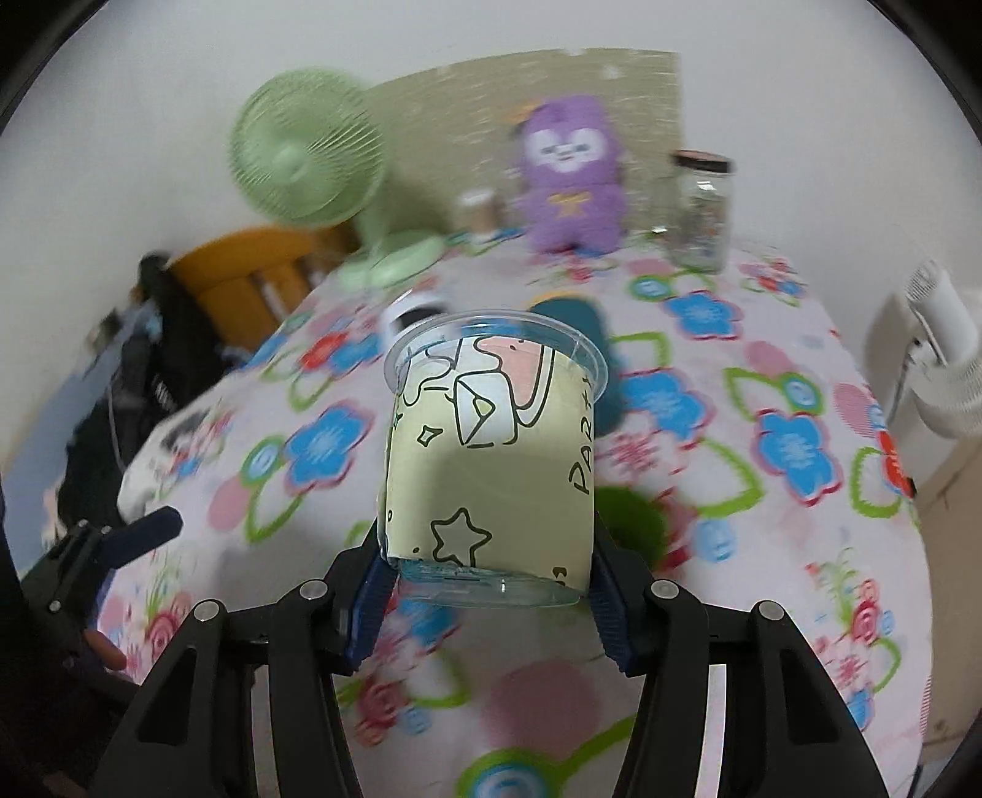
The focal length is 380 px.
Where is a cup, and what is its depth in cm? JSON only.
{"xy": [485, 514], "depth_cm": 8.2}
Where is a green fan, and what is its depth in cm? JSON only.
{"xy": [308, 145], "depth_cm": 29.5}
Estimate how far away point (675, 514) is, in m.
0.20
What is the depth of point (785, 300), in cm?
31.6
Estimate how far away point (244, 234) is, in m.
0.59
